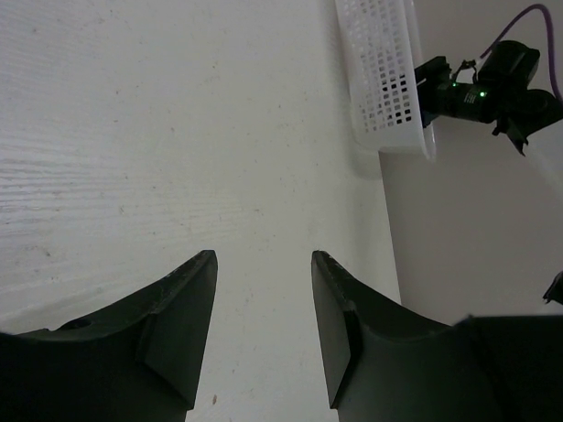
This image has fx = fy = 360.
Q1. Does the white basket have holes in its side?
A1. Yes, its side is covered in small holes.

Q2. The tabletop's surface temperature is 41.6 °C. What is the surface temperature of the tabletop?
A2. 41.6 °C

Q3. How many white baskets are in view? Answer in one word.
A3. One

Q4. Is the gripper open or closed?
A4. It is open

Q5. Taking depth into account, what's the distance between the spot at pixel (x=284, y=324) and the bare white table @ (x=124, y=132)? Roughly is fine.
A5. 0.21 m.

